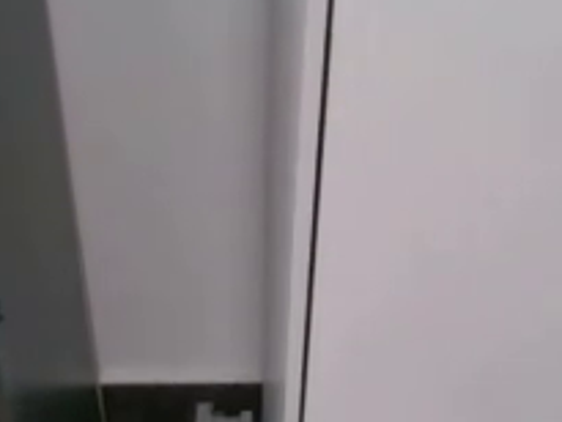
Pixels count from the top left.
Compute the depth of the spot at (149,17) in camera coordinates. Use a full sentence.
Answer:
The camera is separated from the spot at (149,17) by 647 mm.
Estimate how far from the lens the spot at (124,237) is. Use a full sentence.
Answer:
The spot at (124,237) has a depth from the camera of 758 mm.
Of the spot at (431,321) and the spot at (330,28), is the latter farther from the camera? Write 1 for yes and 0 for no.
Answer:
0
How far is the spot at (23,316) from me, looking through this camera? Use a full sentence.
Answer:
The image puts the spot at (23,316) at a depth of 553 mm.
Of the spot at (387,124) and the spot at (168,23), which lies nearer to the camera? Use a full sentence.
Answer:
Of the spot at (387,124) and the spot at (168,23), the lower depth value goes to the spot at (387,124).
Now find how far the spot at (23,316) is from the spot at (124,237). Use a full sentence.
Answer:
The estimated distance from the spot at (23,316) to the spot at (124,237) is 211 mm.
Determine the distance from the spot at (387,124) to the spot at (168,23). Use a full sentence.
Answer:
Between the spot at (387,124) and the spot at (168,23), the distance is 286 mm.
